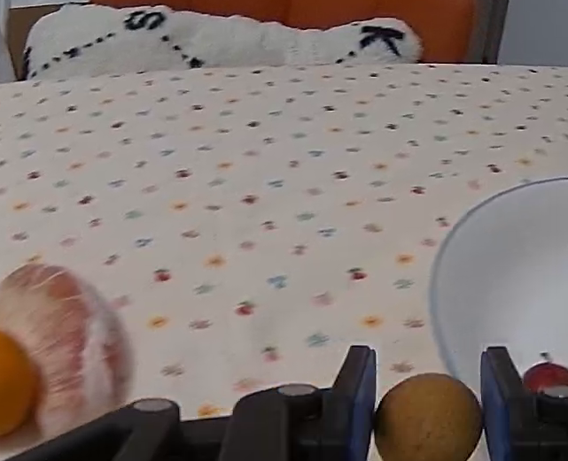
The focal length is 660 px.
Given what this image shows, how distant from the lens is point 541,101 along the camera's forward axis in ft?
1.518

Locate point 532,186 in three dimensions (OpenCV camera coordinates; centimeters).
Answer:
(11.2, -2.0, 28.4)

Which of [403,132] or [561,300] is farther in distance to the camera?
[403,132]

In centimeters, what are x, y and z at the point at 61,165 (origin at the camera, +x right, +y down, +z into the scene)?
(-13.2, -3.7, 37.1)

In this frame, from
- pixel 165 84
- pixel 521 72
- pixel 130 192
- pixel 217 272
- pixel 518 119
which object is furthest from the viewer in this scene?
pixel 521 72

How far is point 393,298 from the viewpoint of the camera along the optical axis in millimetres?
283

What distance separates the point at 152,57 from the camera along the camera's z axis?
2.319ft

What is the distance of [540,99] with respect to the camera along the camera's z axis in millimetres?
462

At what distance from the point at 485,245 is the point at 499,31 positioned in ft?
5.603

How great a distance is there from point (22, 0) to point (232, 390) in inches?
61.94

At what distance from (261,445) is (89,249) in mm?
237

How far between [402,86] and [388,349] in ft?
0.884

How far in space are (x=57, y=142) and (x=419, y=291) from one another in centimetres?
24.2

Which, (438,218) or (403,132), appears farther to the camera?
(403,132)

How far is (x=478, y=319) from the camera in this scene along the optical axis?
0.238 meters

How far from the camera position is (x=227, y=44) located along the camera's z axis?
2.338ft

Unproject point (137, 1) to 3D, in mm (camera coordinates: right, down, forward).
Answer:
(-190, -276, 769)

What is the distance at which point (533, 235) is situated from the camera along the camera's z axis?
0.908ft

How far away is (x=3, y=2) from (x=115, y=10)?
3.258ft

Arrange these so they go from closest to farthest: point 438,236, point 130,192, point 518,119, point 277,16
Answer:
1. point 438,236
2. point 130,192
3. point 518,119
4. point 277,16

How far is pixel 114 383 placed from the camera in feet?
0.761

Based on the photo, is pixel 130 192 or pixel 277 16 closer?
pixel 130 192

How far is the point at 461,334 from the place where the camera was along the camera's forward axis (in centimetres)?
21.8
